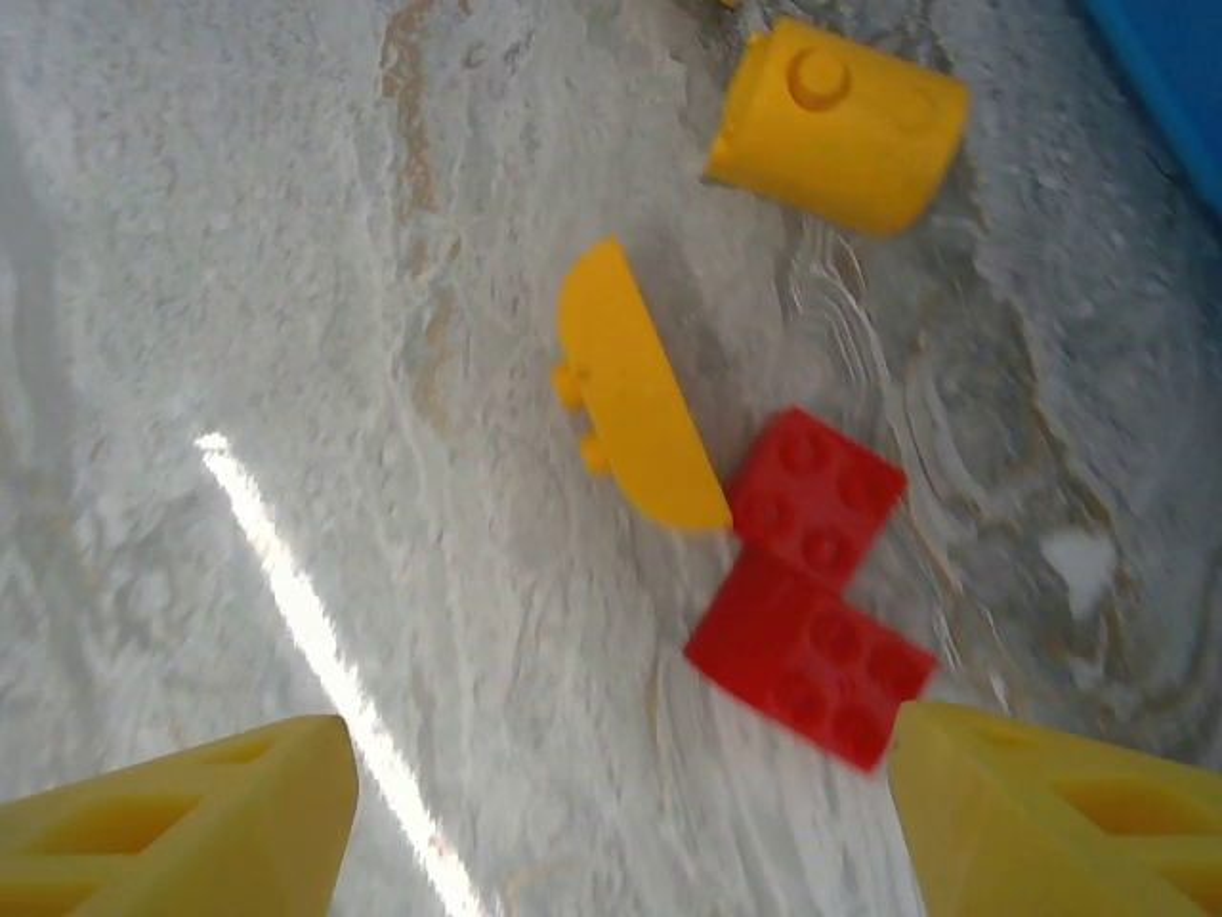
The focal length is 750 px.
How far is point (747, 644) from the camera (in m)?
0.169
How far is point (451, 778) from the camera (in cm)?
18.2
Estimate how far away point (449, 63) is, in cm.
18.0
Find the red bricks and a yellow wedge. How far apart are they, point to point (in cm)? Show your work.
Red bricks: pixel (812, 602), depth: about 16.7 cm
Yellow wedge: pixel (631, 411), depth: about 15.1 cm
Difference across the image: about 5.9 cm
Depth difference = 16.7 - 15.1 = 1.6 cm
Distance = sqrt(difference across the image^2 + depth difference^2) = sqrt(5.9^2 + 1.6^2) = 6.1 cm
